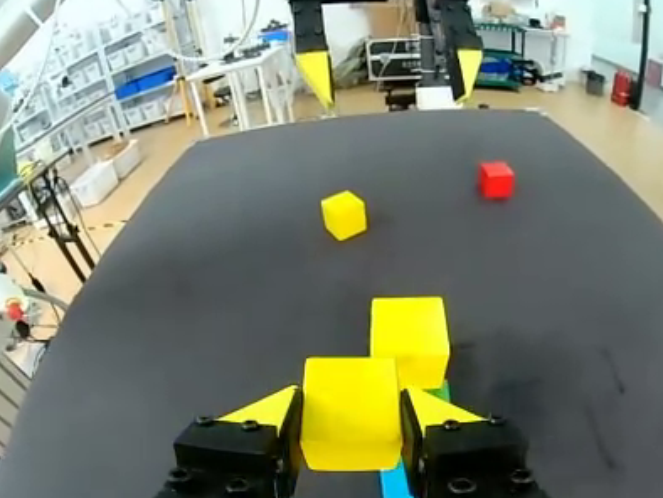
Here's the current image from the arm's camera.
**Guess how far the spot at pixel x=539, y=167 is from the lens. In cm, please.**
Maybe 39.6 centimeters.

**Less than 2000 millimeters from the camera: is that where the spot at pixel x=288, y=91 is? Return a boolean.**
false

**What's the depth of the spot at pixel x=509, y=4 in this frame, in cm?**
Somewhere near 314.4 centimeters.

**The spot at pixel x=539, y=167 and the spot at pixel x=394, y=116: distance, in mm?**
It's about 273 millimeters.

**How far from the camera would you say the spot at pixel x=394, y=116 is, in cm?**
Somewhere near 58.1 centimeters.

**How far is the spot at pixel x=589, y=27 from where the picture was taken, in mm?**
I'd say 3037 millimeters.

